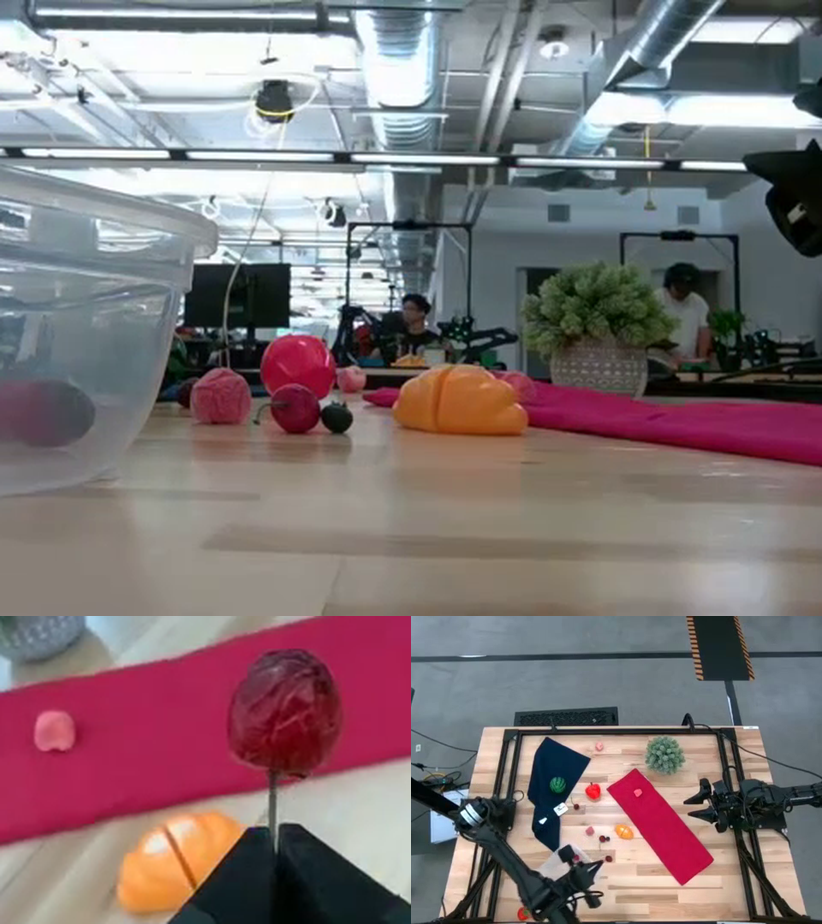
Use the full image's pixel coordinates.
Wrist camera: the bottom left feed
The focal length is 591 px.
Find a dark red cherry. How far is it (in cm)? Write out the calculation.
Position in the image: (284, 711)
Endpoints: (227, 719), (318, 766)
Apparent span = √((318 - 227)² + (766 - 719)²) = 102 px
True span ≈ 1.9 cm
Depth = focal length · true span / apparent span = 591 · 1.9 / 102 = 11.0 cm
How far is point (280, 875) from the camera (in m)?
0.088
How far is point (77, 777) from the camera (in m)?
0.394
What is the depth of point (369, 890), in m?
0.077
